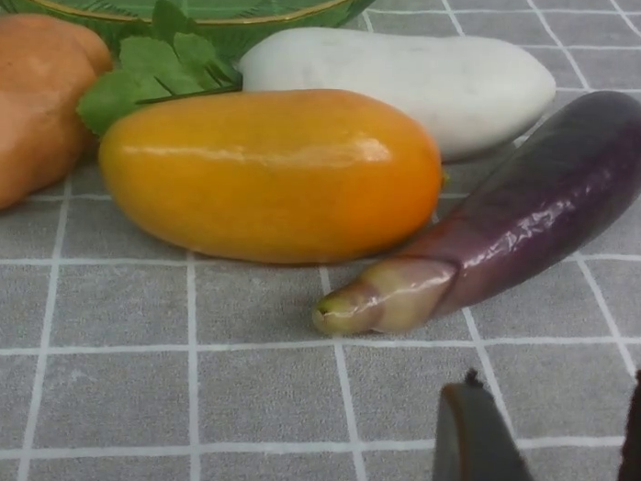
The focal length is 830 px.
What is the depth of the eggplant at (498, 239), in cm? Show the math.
Actual span ~ 3.4 cm
Edge pixels: (465, 198), (529, 277)
Span in pixels = sqrt((529 - 465)**2 + (277 - 198)**2) = 102 px
Distance = focal length * actual span / span in pixels = 830 * 3.4 / 102 = 27.7 cm
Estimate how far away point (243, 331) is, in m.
0.279
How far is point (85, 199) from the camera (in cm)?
32.5
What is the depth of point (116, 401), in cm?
25.6
